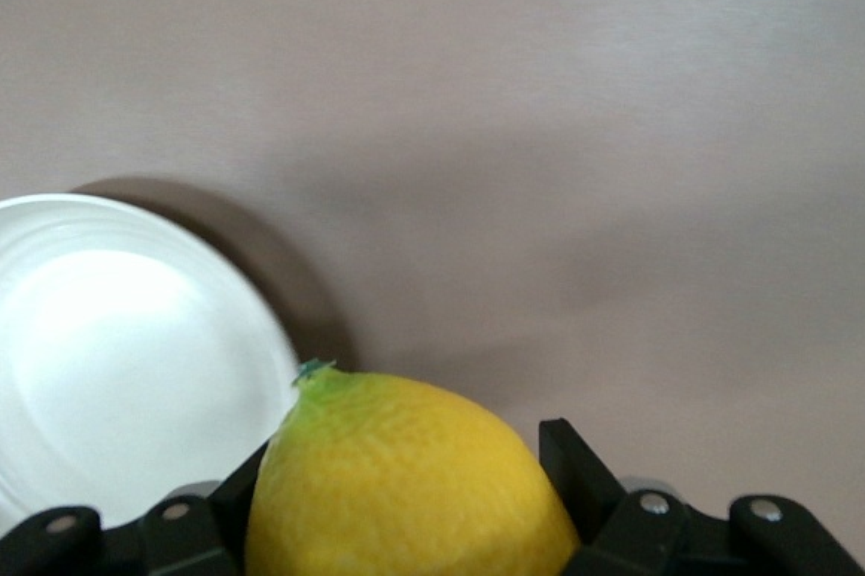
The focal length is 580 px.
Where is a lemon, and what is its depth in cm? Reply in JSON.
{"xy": [390, 475], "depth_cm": 10.9}
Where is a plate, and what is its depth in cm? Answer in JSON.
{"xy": [142, 363], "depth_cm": 28.0}
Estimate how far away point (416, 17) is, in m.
0.24
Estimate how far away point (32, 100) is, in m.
0.27
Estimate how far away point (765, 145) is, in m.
0.24
